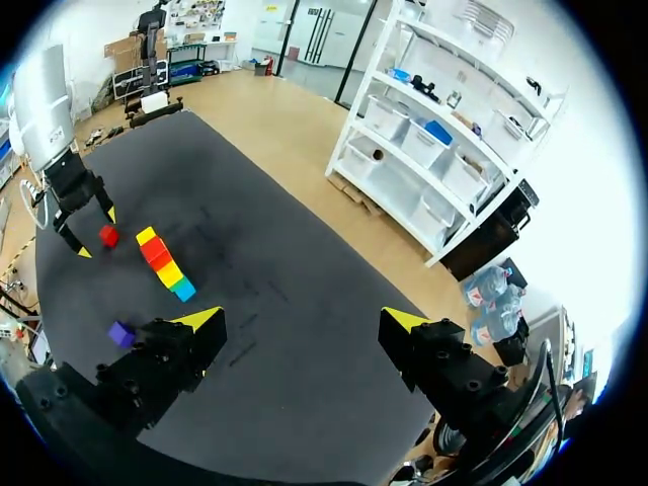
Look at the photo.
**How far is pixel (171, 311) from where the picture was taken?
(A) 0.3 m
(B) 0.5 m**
A

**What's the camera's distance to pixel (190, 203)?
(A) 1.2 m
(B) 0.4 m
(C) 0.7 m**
B

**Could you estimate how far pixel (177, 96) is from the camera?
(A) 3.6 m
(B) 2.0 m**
B

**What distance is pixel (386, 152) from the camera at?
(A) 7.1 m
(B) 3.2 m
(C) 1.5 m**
C

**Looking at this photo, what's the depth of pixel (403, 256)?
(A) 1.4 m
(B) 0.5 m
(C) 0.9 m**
A

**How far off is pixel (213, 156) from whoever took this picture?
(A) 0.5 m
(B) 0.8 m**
A

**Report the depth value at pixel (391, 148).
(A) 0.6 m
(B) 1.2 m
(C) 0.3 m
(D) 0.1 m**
B

